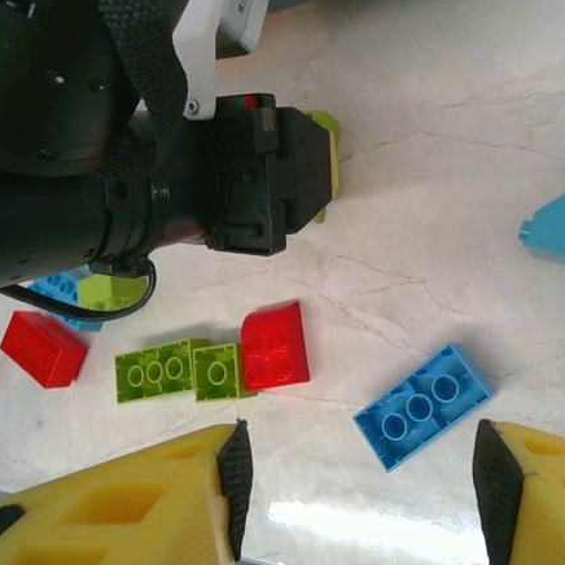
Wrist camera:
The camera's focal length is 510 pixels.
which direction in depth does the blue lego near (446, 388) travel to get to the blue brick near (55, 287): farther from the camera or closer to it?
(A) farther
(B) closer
A

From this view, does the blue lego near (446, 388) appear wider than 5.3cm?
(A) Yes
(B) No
B

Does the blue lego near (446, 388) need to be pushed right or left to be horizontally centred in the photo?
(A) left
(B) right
A

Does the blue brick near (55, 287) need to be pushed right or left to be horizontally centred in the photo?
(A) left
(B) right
B

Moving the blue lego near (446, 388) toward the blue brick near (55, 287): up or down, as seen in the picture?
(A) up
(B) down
A

